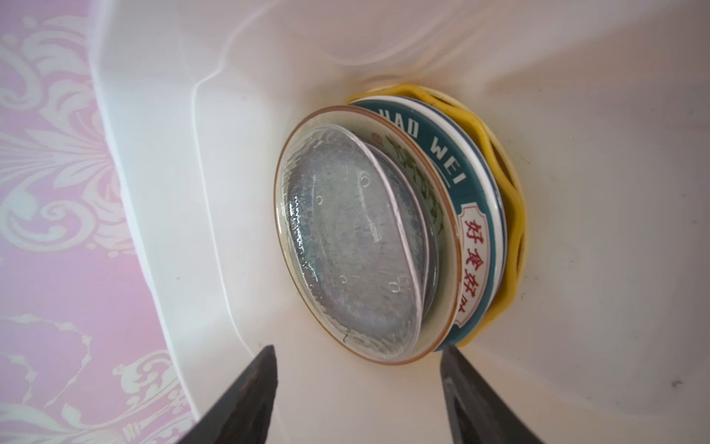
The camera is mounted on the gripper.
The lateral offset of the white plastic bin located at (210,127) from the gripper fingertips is 4.2 inches left.
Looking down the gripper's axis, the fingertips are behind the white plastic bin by 5.3 inches.
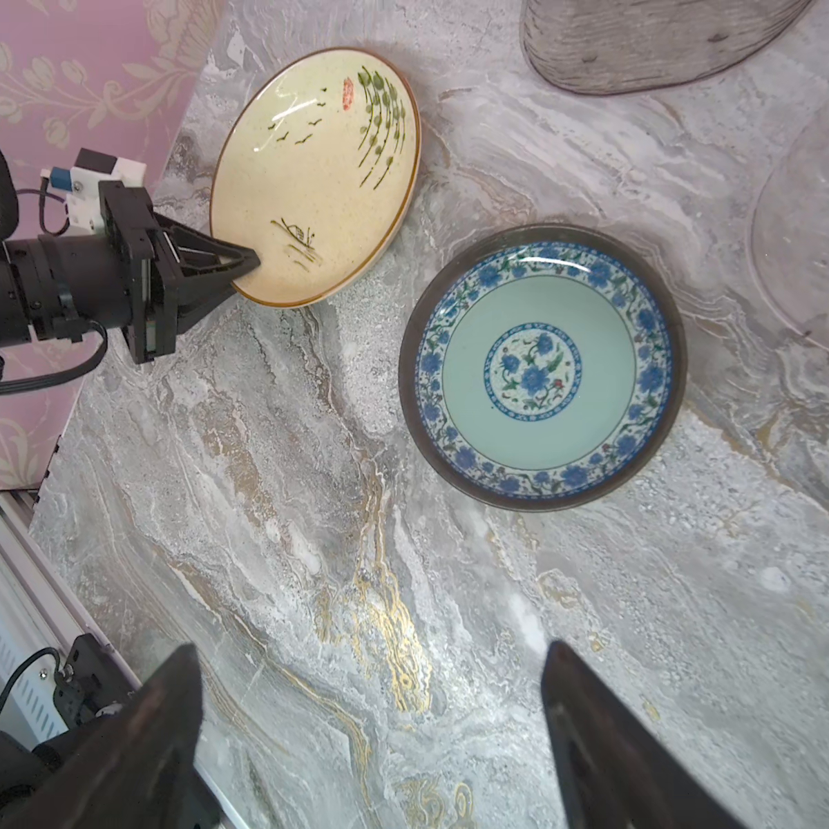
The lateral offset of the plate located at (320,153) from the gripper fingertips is 1.3 inches left.
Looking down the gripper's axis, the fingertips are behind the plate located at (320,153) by 13.2 inches.
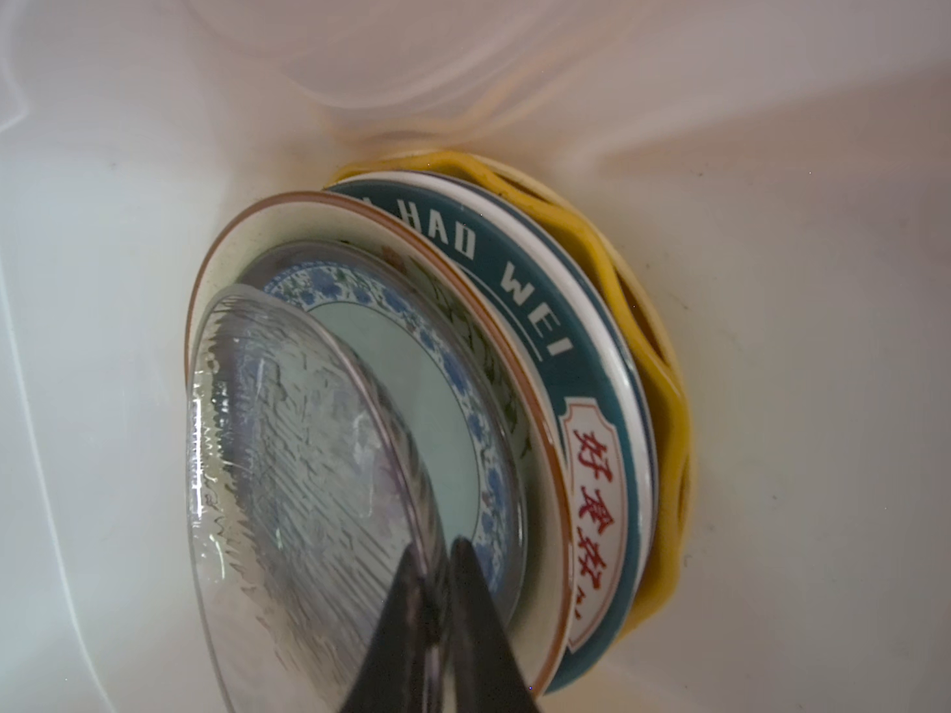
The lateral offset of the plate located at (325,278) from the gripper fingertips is 1.4 inches left.
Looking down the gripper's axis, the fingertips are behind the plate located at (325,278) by 3.0 inches.
